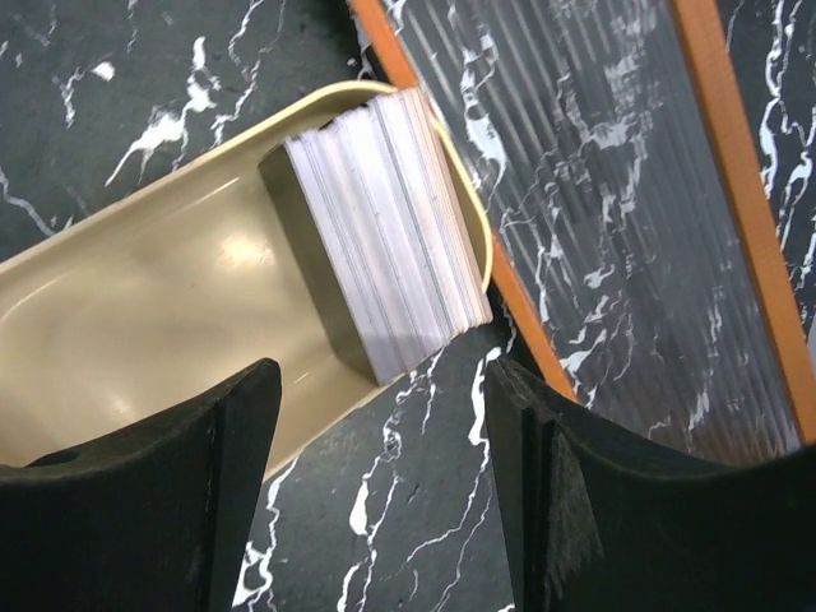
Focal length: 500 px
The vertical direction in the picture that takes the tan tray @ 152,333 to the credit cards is up.
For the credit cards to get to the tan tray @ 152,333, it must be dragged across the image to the left.
